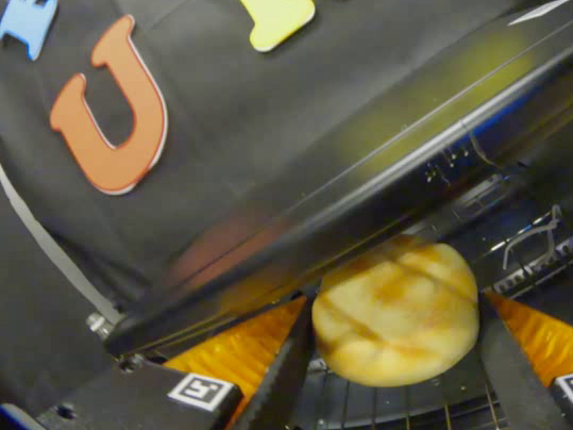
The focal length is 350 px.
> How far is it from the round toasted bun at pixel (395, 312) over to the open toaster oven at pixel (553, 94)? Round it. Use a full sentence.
The Euclidean distance from the round toasted bun at pixel (395, 312) to the open toaster oven at pixel (553, 94) measures 10 cm.
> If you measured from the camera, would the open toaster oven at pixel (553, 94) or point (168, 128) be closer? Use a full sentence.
In this photo, of the open toaster oven at pixel (553, 94) and point (168, 128), the one closer to the camera is the open toaster oven at pixel (553, 94).
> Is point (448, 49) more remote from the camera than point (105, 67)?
Nope.
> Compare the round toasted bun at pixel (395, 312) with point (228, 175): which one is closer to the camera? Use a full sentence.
Weighing the round toasted bun at pixel (395, 312) against point (228, 175) for camera distance, the nearer is the round toasted bun at pixel (395, 312).
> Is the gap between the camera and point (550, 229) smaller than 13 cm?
Nope.
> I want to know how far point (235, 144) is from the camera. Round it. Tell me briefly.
Point (235, 144) lies at roughly 50 cm from the camera.
